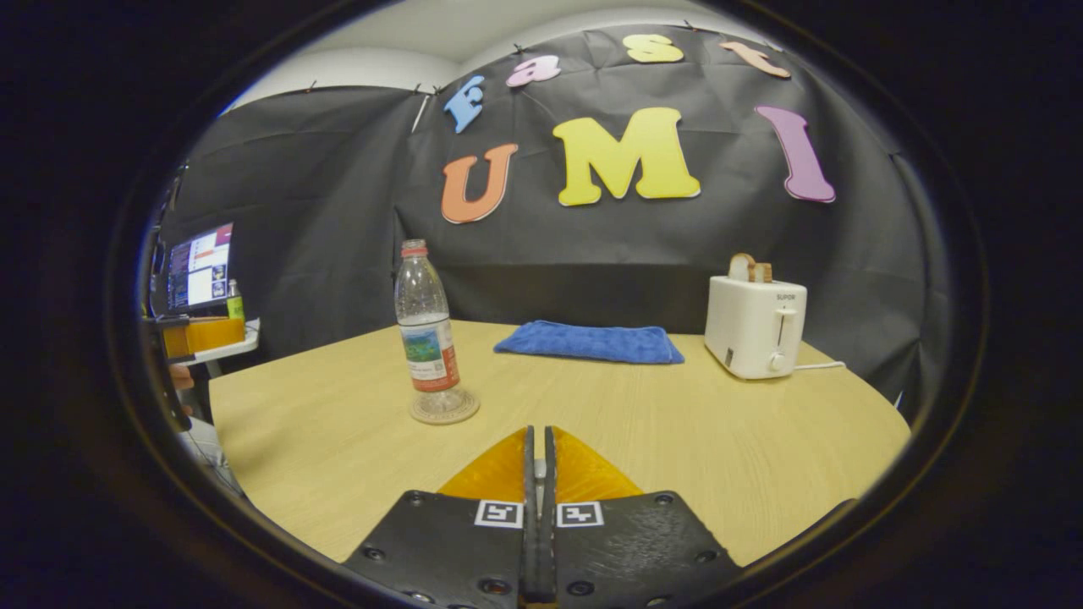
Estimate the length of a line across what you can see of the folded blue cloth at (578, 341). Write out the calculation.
Actual size: about 35.3 cm
Edge pixels: (505, 338), (675, 347)
Size in pixels = sqrt((675 - 505)^2 + (347 - 338)^2) = 170 px
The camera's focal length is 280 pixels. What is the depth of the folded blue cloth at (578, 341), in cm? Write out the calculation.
Distance from the camera = focal length * actual size / size in pixels = 280 * 35.3 / 170 = 58.1 cm
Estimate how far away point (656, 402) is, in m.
0.324
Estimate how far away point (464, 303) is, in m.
0.968
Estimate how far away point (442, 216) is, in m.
0.949
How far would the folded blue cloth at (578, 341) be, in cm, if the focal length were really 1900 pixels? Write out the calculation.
Distance from the camera = focal length * actual size / size in pixels = 1900 * 35.3 / 170 = 394.5 cm
